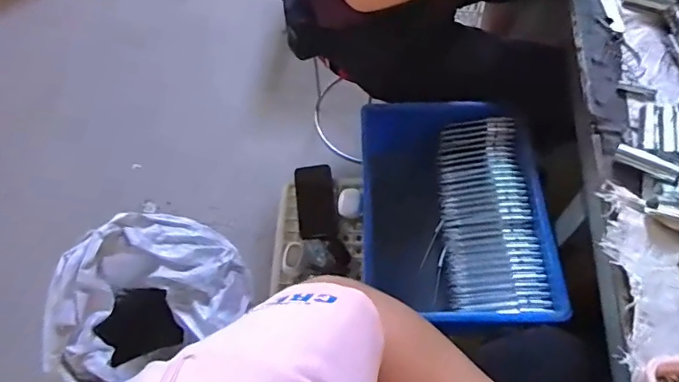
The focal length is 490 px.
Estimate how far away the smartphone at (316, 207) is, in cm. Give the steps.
Edge pixels: (314, 165), (322, 240)
True span parallel to the image plane: about 14.9 cm
Span in the image = sqrt((322 - 314)^2 + (240 - 165)^2) = 75 px
Distance = focal length * true span / span in the image = 490 * 14.9 / 75 = 97.3 cm
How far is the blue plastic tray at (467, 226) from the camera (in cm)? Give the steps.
Edge pixels: (467, 102), (467, 322)
True span parallel to the image plane: about 39.0 cm
Span in the image = 322 - 102 = 220 px
Distance = focal length * true span / span in the image = 490 * 39.0 / 220 = 86.9 cm
